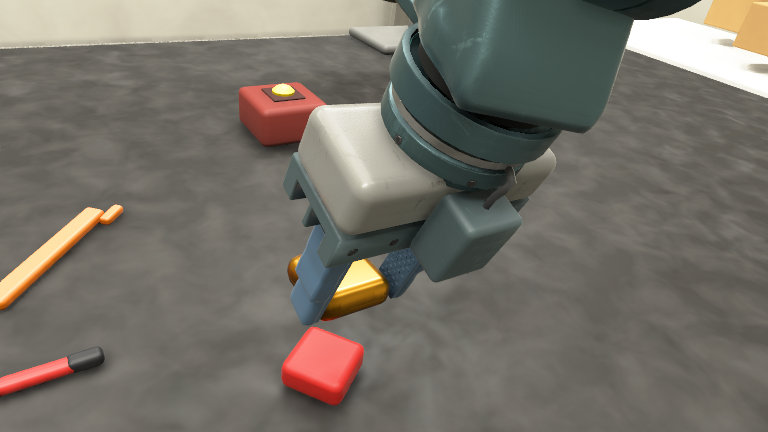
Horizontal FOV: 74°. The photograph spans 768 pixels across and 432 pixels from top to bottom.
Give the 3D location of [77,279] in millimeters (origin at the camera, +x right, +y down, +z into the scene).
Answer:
(-244, 51, 408)

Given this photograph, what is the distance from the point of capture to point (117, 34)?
10.654 feet

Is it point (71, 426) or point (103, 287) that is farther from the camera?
point (103, 287)

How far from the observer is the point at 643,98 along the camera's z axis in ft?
3.29

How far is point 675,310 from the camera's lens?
468mm

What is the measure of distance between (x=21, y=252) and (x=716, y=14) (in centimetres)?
201.0

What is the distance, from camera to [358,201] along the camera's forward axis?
17.8 centimetres

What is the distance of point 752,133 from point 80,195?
104.0cm

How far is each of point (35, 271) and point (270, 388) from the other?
21.4 centimetres

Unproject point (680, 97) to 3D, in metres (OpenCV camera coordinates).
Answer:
(0.601, -0.240, 1.039)

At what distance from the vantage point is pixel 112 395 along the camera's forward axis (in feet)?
1.07

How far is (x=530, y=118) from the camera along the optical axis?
0.550 feet

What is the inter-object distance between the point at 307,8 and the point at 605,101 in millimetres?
4023

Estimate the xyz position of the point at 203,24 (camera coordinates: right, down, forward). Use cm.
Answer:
(-123.2, -130.7, 349.8)

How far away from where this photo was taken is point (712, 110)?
992 millimetres

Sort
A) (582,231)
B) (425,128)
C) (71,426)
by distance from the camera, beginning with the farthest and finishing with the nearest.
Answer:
(582,231)
(71,426)
(425,128)

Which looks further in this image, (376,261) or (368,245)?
(376,261)

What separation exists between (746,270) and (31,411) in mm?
639

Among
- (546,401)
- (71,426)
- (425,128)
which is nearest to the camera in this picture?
(425,128)

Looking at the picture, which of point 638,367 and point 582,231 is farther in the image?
point 582,231

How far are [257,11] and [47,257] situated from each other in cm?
362.2

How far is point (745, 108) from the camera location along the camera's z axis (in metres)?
1.03

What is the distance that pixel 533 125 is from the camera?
0.596 ft
